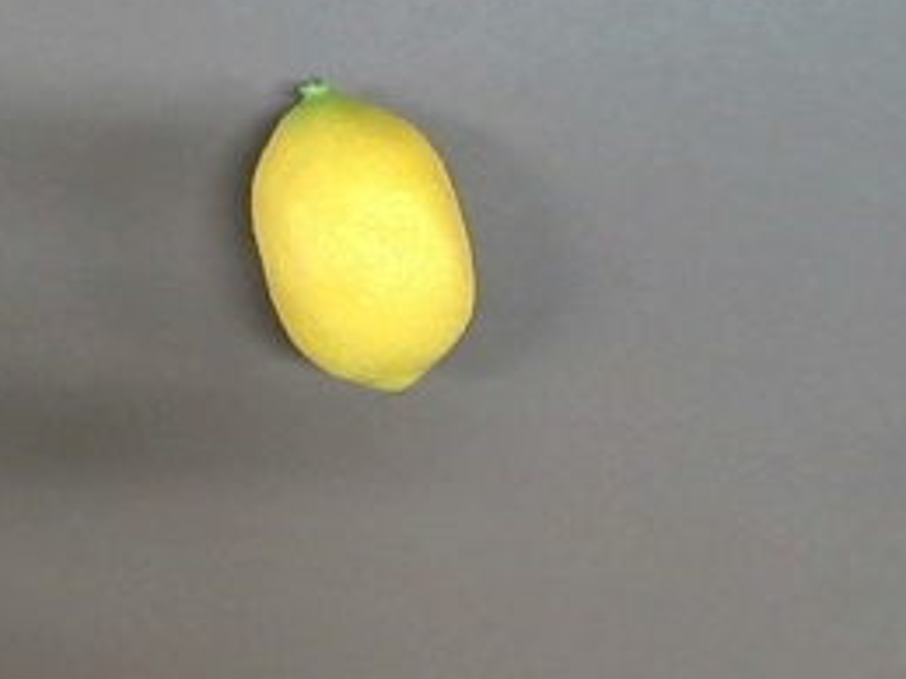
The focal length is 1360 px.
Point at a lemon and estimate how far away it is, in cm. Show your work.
Pixel: (355, 201)
Edges: (323, 84), (400, 390)
Size in the image = √((400 − 323)² + (390 − 84)²) = 316 px
Real size ≈ 9.2 cm
Distance from the camera = focal length × real size / size in the image = 1360 × 9.2 / 316 = 39.6 cm
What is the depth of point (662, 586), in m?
0.450
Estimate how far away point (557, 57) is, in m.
0.415
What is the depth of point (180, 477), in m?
0.445
